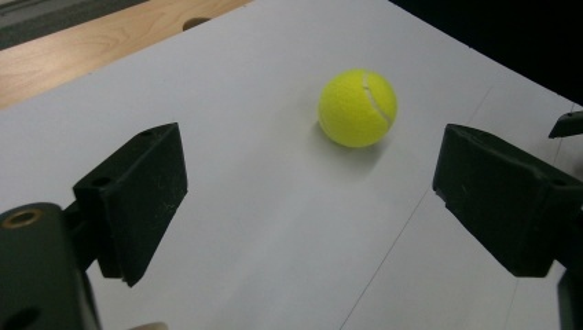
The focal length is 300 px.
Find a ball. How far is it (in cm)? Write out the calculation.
Pixel: (358, 107)
Endpoints: (318, 108), (396, 108)
Size in the image = 396 - 318 = 78 px
True size ≈ 6.3 cm
Distance from the camera = focal length × true size / size in the image = 300 × 6.3 / 78 = 24.2 cm
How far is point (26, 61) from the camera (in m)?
0.30
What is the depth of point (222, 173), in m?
0.24
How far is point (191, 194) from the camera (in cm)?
22.3
